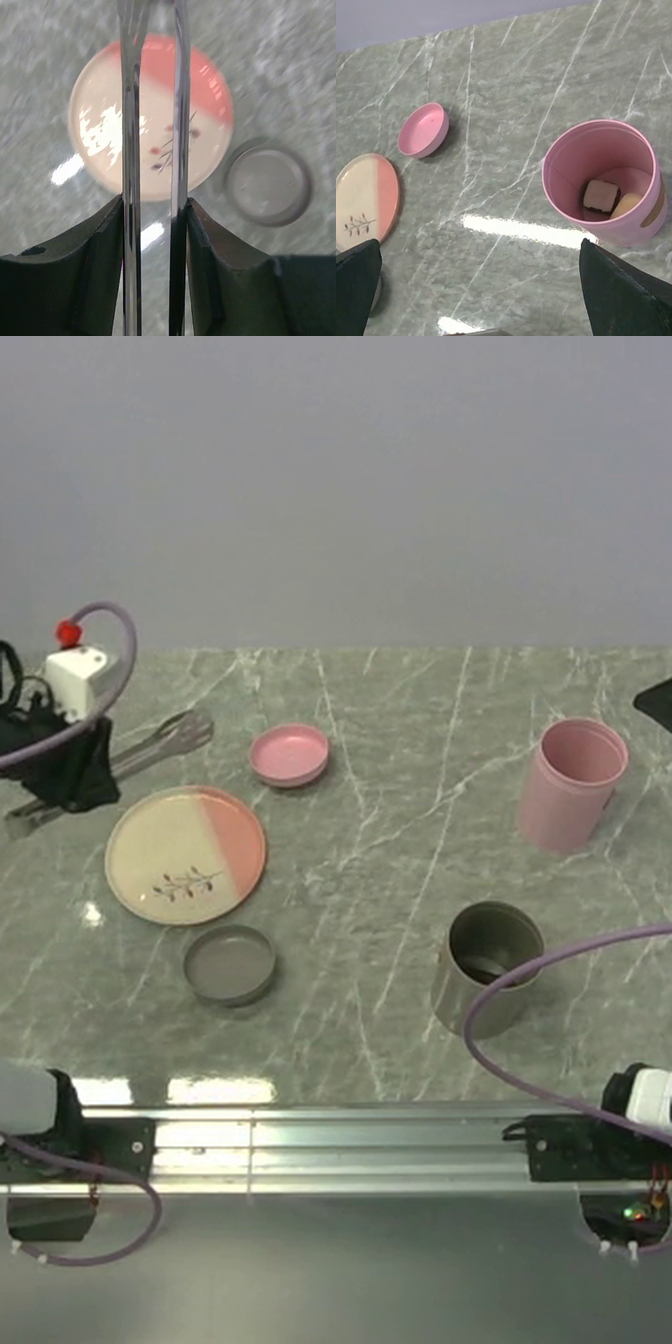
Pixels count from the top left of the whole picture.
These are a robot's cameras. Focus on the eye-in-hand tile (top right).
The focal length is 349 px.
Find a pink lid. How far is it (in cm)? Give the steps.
Pixel: (422, 130)
Edge pixels: (408, 155), (441, 105)
Size in pixels = √((441 − 408)² + (155 − 105)²) = 60 px
Real size ≈ 11.3 cm
Distance = focal length × real size ÷ size in pixels = 349 × 11.3 ÷ 60 = 65.7 cm
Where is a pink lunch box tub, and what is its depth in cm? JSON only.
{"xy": [577, 158], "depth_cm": 40.0}
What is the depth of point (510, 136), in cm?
57.1
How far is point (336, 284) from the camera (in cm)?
10.8
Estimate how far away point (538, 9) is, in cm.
59.7
